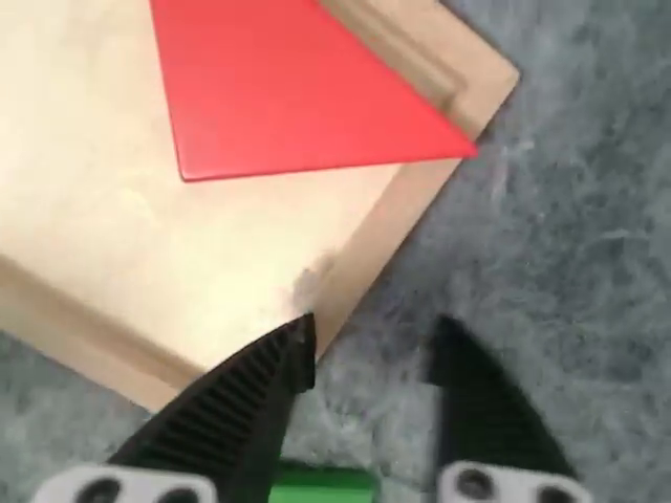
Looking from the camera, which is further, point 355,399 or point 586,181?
point 355,399

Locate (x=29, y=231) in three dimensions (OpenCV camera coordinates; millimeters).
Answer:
(-78, -4, 125)

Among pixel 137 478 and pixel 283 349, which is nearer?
pixel 137 478

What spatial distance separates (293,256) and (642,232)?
8.9cm

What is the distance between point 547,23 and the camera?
10.6 centimetres

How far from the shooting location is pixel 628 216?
0.120 m

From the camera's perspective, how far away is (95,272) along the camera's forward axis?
12.9 cm

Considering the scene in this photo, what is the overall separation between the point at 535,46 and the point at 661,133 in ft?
0.123

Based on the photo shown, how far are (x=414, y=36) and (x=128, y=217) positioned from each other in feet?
0.274

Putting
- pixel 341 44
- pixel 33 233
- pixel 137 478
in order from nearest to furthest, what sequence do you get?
pixel 137 478, pixel 341 44, pixel 33 233

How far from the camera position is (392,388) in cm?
13.7

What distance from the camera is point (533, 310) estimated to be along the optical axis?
5.07 inches

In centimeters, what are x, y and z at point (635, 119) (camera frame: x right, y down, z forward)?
(7.2, -3.0, 11.3)

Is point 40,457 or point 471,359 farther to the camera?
point 40,457

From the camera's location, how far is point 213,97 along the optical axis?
0.108 m

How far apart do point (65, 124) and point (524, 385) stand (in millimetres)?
140

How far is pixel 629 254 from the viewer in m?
0.123

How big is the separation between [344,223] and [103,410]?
0.294 feet

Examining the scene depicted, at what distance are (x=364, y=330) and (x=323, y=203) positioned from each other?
3.7 centimetres

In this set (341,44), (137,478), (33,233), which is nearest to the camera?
(137,478)

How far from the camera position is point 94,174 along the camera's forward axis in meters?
0.120

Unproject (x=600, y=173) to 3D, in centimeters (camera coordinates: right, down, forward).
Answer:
(6.6, -1.8, 11.7)

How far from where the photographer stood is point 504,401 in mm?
93
